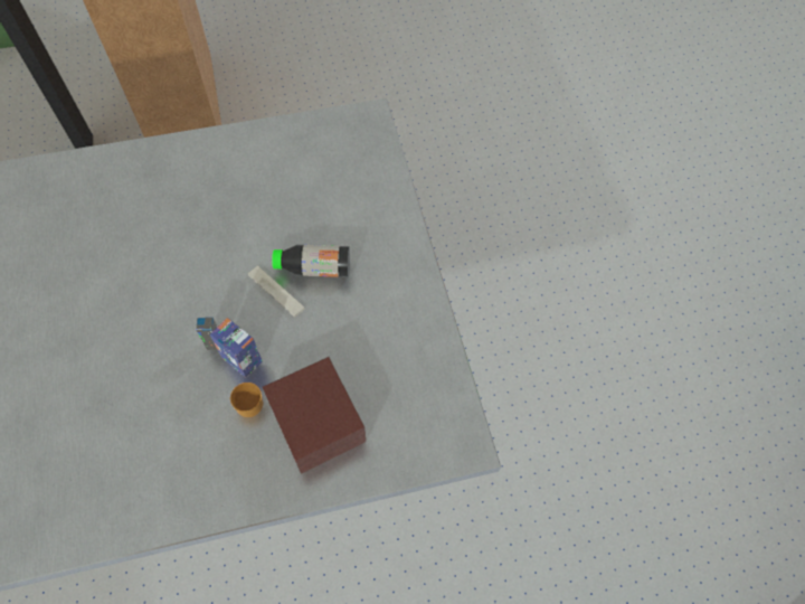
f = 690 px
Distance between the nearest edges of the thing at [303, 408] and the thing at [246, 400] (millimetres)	6 millimetres
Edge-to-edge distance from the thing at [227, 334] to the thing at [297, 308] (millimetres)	83 millimetres
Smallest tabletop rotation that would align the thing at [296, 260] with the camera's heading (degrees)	90°
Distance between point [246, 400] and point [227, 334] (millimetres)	103 millimetres
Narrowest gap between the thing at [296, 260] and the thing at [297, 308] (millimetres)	14 millimetres
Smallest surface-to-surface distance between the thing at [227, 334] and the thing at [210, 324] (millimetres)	9 millimetres
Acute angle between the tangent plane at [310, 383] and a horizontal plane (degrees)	0°
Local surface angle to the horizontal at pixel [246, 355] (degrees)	89°
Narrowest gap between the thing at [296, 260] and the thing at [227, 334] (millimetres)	123 millimetres
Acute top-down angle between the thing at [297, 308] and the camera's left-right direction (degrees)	43°
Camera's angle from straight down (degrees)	28°
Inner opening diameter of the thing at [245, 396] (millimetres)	41 millimetres
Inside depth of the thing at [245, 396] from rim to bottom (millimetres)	26 millimetres
